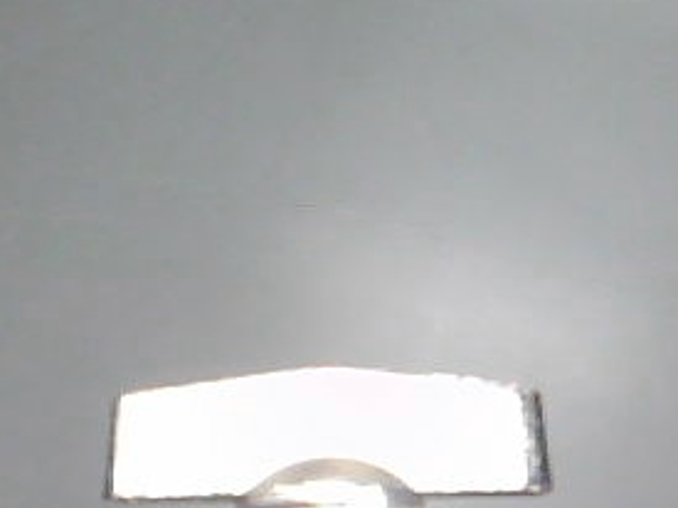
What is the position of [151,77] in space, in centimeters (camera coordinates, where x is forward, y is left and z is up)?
(159.0, 24.1, 22.6)

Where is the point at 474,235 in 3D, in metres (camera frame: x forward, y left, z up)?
(1.445, -0.160, 0.022)

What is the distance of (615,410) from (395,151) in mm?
429

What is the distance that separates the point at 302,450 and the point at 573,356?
115.4cm

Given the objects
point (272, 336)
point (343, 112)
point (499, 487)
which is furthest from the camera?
point (343, 112)

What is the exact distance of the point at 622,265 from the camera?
1.42 metres

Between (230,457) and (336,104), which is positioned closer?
(230,457)

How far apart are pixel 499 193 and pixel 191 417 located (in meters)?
1.27

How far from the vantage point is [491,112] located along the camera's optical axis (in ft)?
5.12

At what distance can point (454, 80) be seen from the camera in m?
1.59

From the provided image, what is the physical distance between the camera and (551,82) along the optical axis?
1.59 metres

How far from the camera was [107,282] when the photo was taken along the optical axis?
4.596 feet

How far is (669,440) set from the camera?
128.9 centimetres

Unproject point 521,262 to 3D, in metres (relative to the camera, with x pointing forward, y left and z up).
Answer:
(1.421, -0.212, -0.010)

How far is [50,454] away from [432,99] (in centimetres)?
66.0

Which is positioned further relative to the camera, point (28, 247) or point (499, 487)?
point (28, 247)

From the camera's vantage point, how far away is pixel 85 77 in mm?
1589

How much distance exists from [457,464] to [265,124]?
1337 mm

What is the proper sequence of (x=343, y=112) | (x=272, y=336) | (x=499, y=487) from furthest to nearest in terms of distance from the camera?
(x=343, y=112) → (x=272, y=336) → (x=499, y=487)

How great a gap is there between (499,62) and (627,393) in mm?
507

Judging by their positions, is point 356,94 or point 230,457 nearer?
point 230,457

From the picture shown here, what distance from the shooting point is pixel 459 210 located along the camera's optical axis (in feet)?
4.81

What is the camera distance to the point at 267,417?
23.3cm
